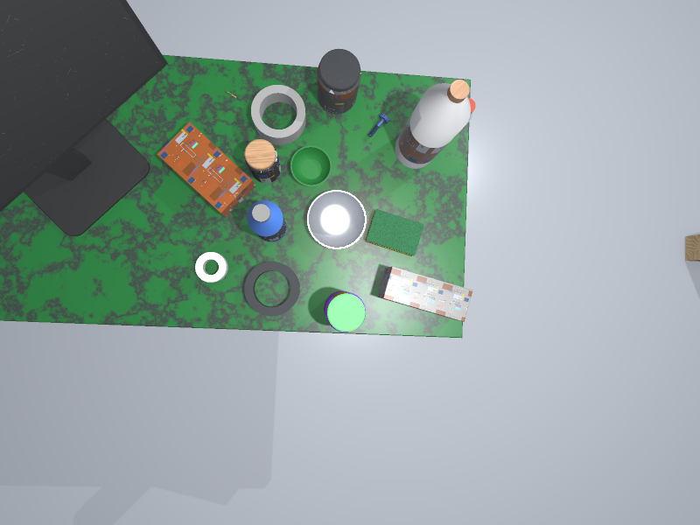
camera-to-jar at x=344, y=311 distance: 0.84 m
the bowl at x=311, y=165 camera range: 0.99 m
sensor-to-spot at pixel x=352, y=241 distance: 0.97 m
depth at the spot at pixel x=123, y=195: 0.96 m
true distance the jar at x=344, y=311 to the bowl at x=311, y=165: 0.34 m
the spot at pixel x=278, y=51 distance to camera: 1.83 m
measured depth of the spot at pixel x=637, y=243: 1.91 m
